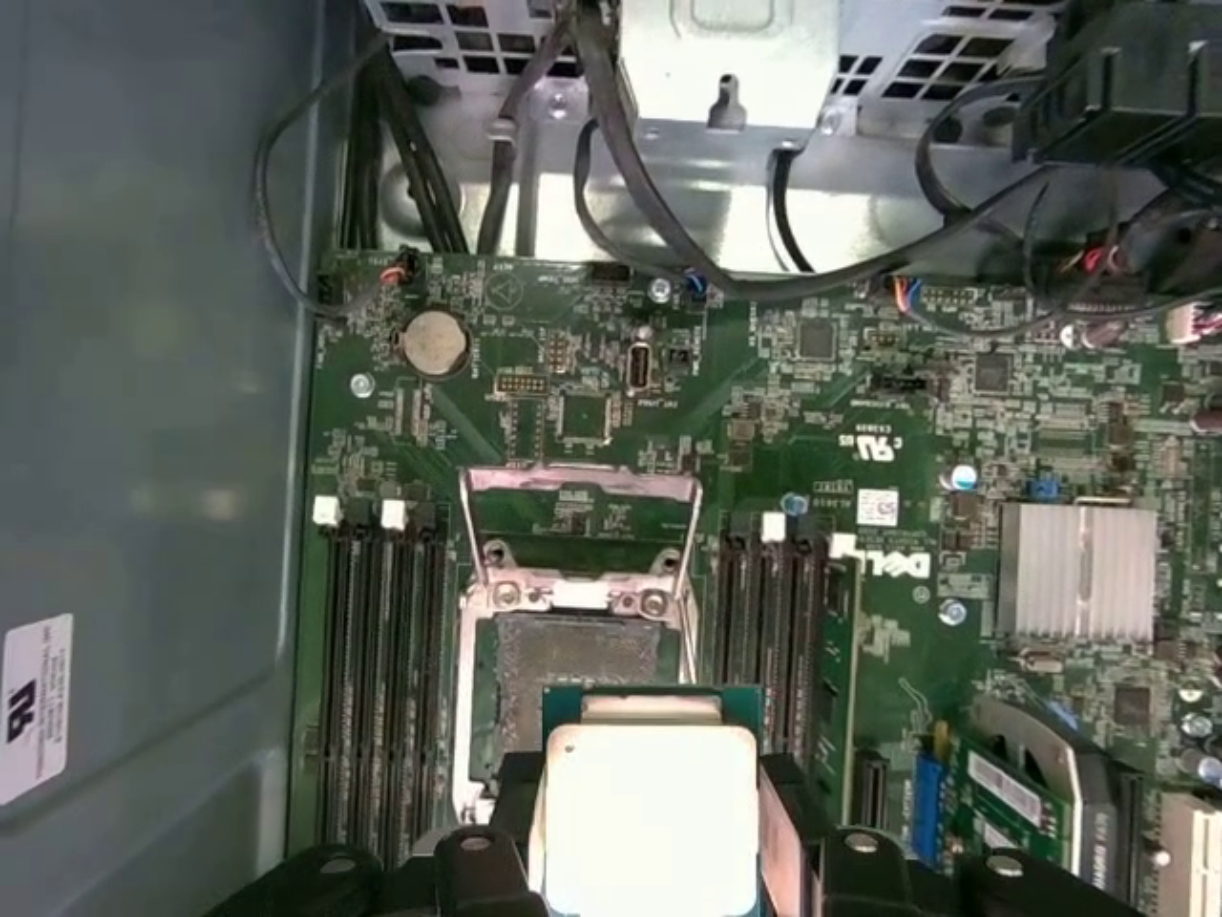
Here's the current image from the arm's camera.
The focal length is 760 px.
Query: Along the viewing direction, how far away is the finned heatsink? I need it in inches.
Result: 9.2 inches
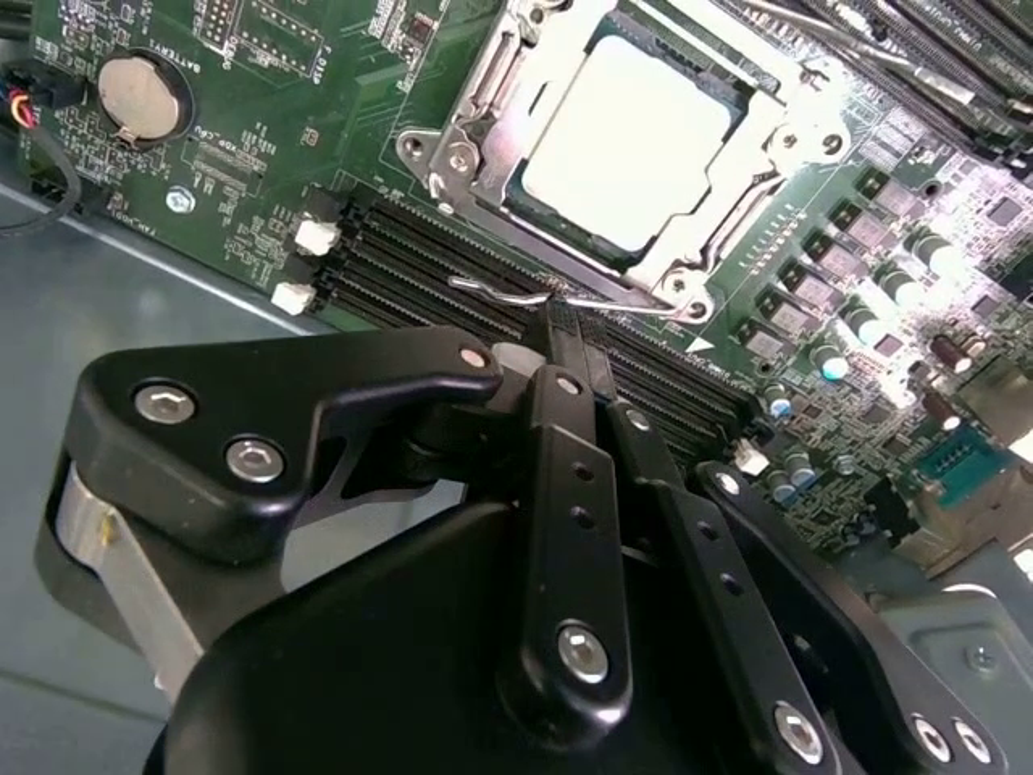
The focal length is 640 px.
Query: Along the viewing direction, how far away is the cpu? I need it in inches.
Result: 6.3 inches
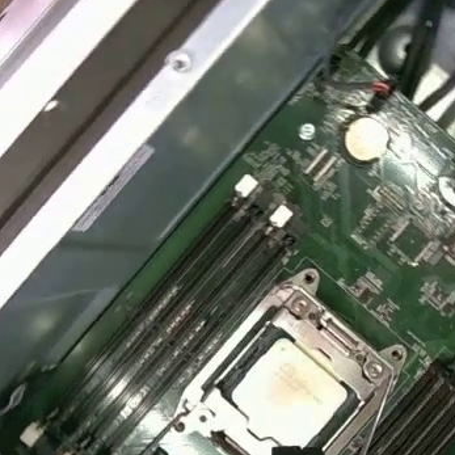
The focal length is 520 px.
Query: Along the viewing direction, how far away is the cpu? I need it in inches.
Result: 9.5 inches
